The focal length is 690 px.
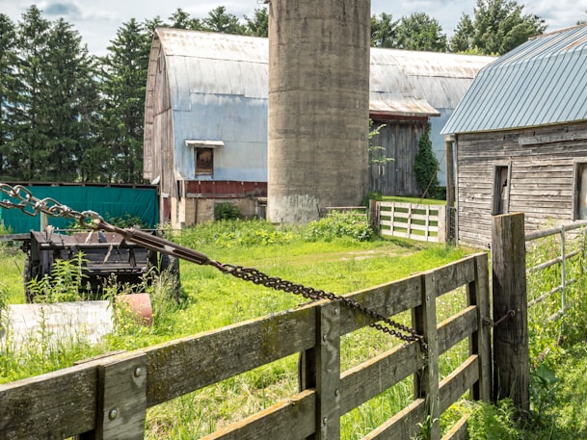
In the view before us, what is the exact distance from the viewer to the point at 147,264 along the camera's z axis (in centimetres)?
1191

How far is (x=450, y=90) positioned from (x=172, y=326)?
93.8 ft

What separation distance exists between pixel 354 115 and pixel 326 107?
3.73 ft

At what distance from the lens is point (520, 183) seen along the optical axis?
19.2m

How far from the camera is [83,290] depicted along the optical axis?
11.5 m

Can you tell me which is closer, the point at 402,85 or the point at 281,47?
the point at 281,47

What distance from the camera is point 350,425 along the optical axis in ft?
17.2

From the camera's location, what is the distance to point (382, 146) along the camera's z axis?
32030mm

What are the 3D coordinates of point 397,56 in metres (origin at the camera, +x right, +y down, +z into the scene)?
(5.57, -8.74, 36.73)

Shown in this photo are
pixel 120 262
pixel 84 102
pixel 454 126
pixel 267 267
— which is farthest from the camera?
pixel 84 102

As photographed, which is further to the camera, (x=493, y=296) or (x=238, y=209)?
(x=238, y=209)

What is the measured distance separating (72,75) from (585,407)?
49283 millimetres

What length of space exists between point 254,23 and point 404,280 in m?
60.3

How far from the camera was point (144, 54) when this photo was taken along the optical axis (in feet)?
172

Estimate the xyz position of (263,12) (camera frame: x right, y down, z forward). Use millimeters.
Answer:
(-2570, -18338, 61550)

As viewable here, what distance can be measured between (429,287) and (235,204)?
25797 millimetres

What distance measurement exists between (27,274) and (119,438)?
11057 millimetres

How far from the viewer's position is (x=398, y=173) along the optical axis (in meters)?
32.5

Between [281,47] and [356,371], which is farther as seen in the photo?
[281,47]

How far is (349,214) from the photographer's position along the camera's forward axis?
24.0 m

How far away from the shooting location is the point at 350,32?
81.7ft

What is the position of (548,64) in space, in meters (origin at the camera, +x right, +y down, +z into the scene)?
(7.25, -4.41, 19.23)

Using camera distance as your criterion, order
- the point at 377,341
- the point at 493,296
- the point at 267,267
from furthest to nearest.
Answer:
the point at 267,267 → the point at 377,341 → the point at 493,296
